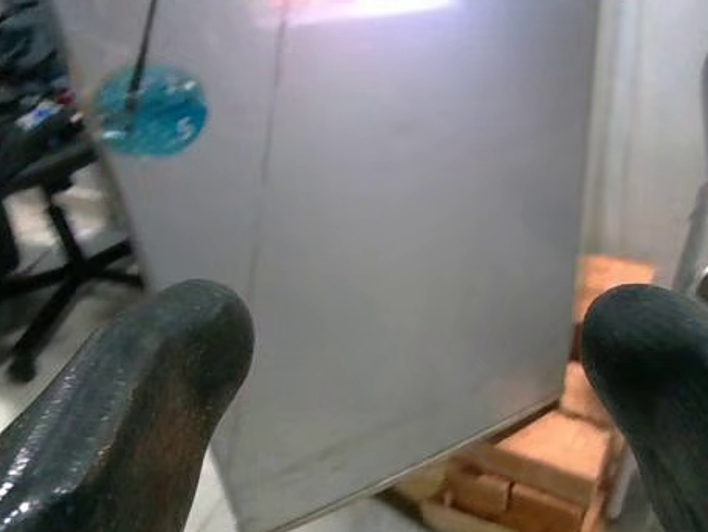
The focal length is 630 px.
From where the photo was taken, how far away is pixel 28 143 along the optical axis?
1.118 m

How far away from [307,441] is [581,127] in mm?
429

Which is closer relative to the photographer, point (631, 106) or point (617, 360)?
point (617, 360)

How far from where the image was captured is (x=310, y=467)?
2.236ft

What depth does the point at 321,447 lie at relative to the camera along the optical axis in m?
0.675

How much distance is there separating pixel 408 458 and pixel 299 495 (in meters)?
0.136

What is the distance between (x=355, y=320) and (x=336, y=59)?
0.810ft

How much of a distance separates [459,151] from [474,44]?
0.094 metres

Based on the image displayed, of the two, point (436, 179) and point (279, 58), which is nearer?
point (279, 58)

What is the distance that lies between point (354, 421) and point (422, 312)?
142 mm

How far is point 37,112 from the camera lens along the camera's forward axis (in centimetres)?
115.1

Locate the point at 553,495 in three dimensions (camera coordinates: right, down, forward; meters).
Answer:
(0.258, 0.296, 0.796)

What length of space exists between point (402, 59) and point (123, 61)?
21.4 cm

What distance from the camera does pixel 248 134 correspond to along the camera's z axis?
477 millimetres

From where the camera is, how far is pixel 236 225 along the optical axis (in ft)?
1.661

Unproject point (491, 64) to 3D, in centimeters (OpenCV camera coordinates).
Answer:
(12.1, -17.7, 55.1)

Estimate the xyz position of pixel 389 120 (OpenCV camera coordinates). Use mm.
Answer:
(30, -122, 530)

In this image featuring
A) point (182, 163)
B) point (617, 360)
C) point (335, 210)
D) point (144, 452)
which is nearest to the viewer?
point (144, 452)

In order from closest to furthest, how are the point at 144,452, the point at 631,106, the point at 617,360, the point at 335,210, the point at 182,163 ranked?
the point at 144,452
the point at 617,360
the point at 182,163
the point at 335,210
the point at 631,106

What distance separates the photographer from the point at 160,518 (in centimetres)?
7.2

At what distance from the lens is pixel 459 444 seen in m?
0.773

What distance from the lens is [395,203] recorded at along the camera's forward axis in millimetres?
572

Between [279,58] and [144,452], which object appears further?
[279,58]
